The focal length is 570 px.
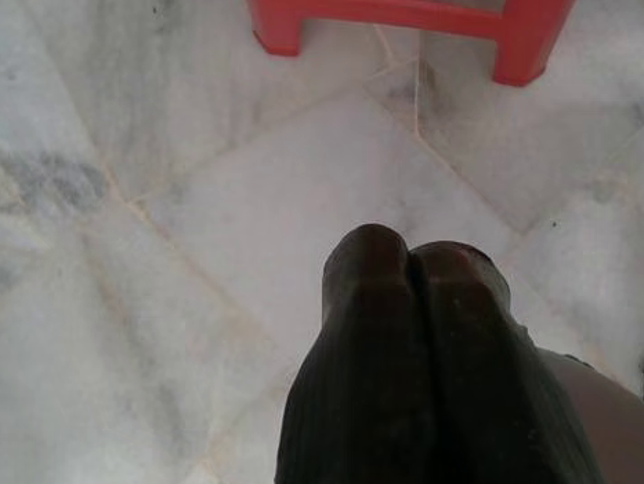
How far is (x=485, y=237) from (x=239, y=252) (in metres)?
0.281

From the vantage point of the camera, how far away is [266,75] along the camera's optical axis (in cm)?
66.3

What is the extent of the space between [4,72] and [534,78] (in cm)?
62.7

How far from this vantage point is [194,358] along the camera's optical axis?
26.07 inches

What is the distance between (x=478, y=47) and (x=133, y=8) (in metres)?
0.414

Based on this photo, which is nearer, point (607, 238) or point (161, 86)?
point (607, 238)

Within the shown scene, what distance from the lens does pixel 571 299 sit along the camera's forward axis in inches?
24.14

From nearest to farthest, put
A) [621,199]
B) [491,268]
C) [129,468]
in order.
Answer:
[491,268], [621,199], [129,468]

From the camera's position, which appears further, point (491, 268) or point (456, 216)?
point (456, 216)

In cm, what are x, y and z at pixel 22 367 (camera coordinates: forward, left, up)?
(69.0, 34.9, -14.6)

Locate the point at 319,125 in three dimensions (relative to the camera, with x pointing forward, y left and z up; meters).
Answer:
(0.653, 0.002, 0.135)

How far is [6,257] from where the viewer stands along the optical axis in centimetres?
69.6

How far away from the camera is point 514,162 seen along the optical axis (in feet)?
2.052

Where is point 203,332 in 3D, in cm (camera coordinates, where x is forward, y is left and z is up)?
(66.1, 13.5, -10.4)

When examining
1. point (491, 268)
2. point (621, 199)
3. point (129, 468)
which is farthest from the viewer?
point (129, 468)

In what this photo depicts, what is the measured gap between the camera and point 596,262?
611 mm

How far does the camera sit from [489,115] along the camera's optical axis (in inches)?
24.81

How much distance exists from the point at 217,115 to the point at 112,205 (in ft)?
0.531

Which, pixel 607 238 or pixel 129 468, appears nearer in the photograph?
pixel 607 238

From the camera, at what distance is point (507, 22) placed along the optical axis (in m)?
0.498

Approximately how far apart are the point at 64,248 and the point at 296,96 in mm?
326

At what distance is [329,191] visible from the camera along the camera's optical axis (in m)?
0.648

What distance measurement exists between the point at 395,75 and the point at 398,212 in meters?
0.159
